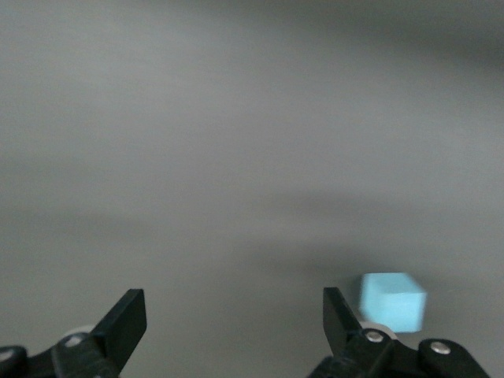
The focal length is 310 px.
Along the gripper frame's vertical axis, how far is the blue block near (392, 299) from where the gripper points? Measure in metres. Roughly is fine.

down by 0.11 metres

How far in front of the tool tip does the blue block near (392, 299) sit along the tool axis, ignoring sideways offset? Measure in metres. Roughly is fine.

0.25 metres

